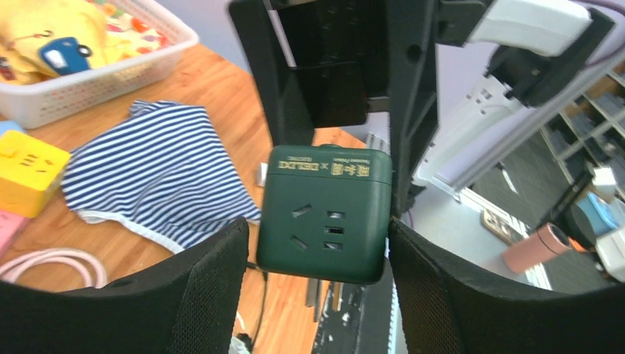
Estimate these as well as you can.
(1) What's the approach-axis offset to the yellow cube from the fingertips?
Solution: Roughly 14 cm
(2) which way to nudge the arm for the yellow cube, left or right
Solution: Left
